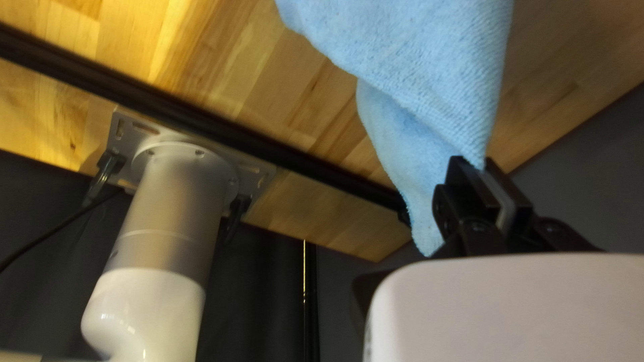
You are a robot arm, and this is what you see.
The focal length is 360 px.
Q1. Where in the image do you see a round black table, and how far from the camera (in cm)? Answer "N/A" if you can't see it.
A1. N/A

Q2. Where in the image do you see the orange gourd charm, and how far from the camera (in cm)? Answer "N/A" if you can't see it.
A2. N/A

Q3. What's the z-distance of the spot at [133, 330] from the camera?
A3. Close to 28.4 centimeters.

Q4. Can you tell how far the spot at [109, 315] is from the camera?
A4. It's roughly 30.0 centimeters from the lens.

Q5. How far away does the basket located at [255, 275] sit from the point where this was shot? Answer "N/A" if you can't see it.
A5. N/A

